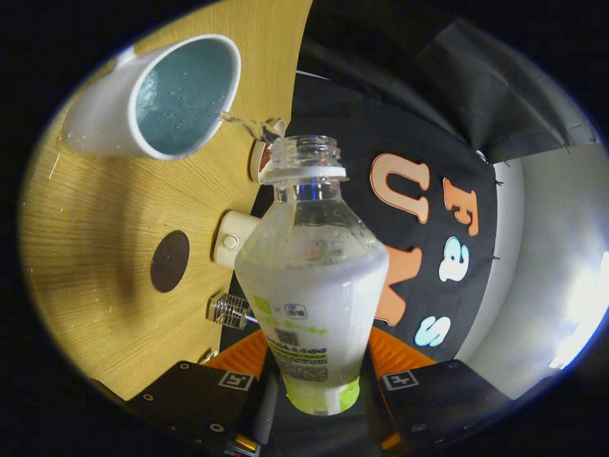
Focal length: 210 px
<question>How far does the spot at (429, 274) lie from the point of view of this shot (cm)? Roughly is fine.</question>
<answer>76</answer>
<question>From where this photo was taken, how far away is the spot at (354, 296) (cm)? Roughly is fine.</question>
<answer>7</answer>
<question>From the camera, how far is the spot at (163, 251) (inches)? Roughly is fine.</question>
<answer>11</answer>
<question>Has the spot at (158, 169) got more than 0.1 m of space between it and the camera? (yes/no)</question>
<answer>yes</answer>
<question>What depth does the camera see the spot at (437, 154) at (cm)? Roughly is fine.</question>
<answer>84</answer>
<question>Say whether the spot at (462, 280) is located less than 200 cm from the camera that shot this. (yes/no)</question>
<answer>yes</answer>
